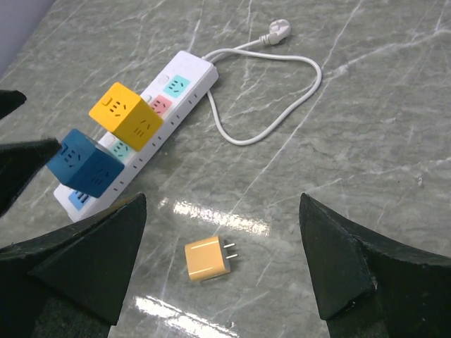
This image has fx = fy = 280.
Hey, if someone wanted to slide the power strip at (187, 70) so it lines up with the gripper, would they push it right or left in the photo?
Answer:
right
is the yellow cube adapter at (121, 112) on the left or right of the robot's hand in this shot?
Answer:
left
